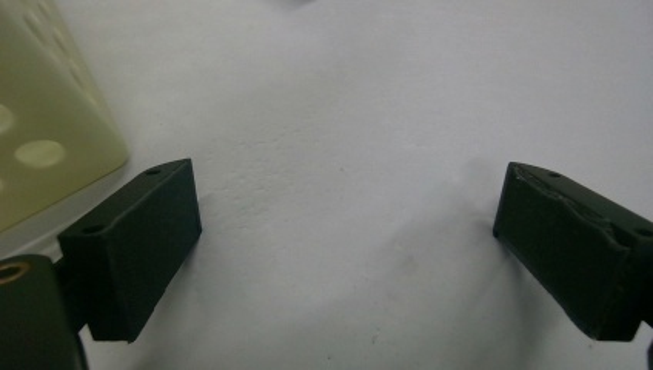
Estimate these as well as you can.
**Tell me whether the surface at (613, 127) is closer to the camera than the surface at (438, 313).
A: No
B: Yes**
A: No

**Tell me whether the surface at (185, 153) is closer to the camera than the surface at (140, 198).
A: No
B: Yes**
A: No

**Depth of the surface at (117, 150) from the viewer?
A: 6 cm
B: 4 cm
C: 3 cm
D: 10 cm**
D: 10 cm

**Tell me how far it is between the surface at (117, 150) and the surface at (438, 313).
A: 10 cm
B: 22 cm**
A: 10 cm

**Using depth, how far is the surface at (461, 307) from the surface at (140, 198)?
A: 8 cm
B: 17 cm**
A: 8 cm

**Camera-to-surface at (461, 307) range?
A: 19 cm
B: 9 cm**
B: 9 cm

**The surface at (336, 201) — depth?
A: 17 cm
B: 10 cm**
B: 10 cm

